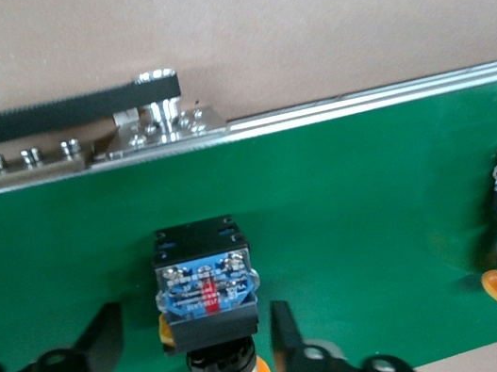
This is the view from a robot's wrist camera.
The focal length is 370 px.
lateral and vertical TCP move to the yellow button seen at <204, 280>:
right by 0.5 cm; up by 2.9 cm
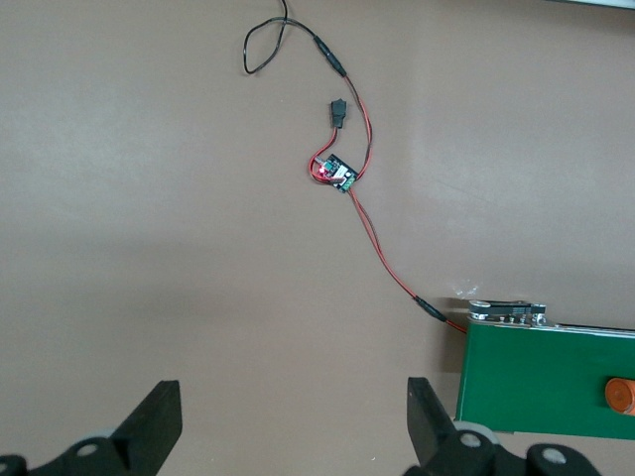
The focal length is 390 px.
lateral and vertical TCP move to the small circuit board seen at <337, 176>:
right by 3.4 cm; up by 12.3 cm
